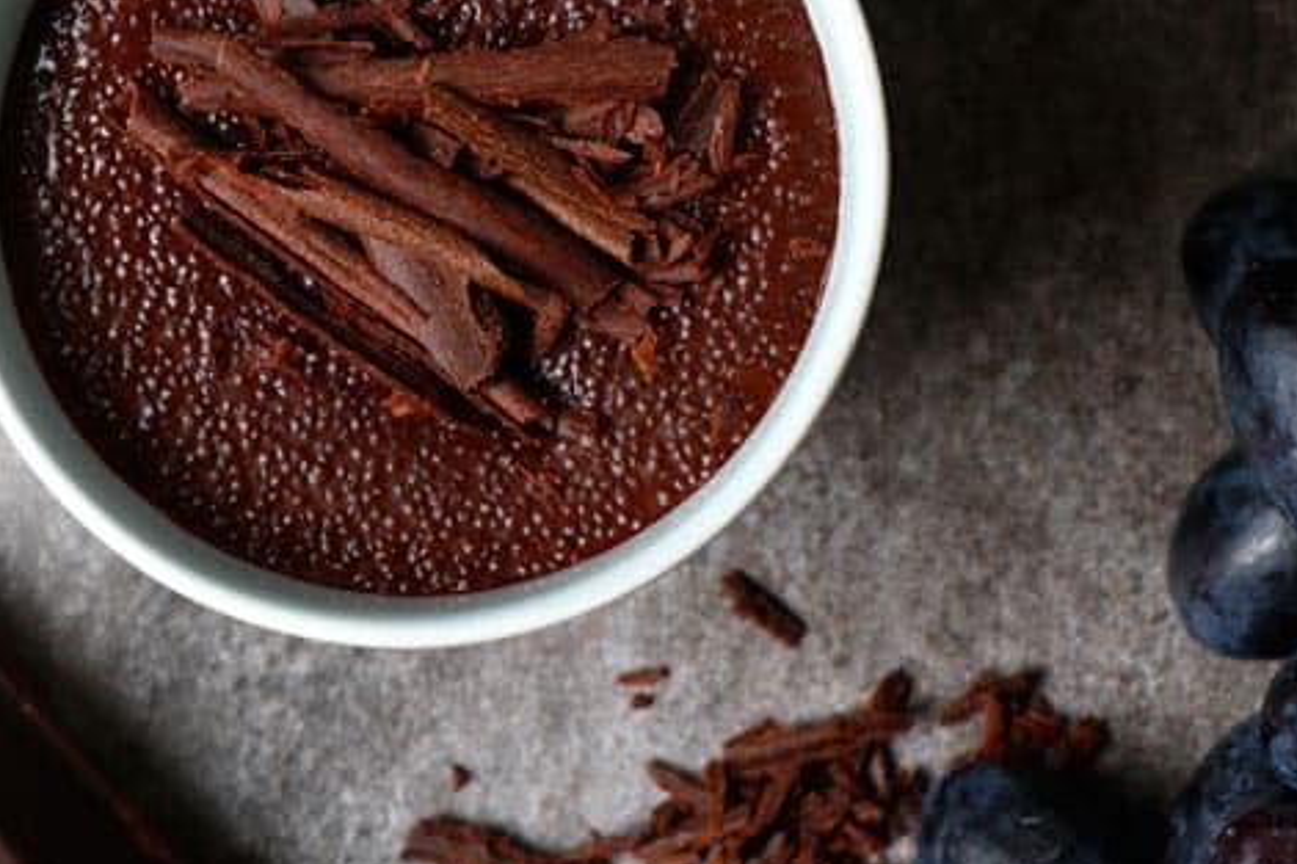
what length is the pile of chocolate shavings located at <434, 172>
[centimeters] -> around 4.9 centimetres
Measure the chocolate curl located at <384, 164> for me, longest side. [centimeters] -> It's about 4.3 centimetres long.
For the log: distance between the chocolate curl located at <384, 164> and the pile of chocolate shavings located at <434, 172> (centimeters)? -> I get 0.4 centimetres.
